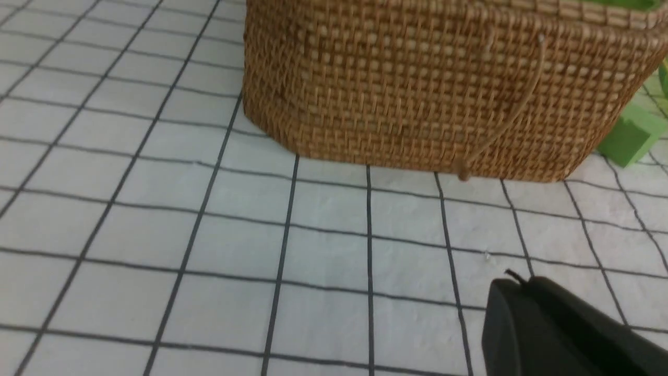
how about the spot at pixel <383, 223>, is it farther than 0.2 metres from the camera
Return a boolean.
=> True
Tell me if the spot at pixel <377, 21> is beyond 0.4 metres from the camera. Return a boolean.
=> False
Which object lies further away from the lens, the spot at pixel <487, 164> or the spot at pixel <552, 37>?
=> The spot at pixel <487, 164>.
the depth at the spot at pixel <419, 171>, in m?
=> Roughly 0.323 metres.
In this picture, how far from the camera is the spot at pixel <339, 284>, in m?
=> Roughly 0.247 metres.
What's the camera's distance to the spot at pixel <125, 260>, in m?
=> Roughly 0.236 metres.
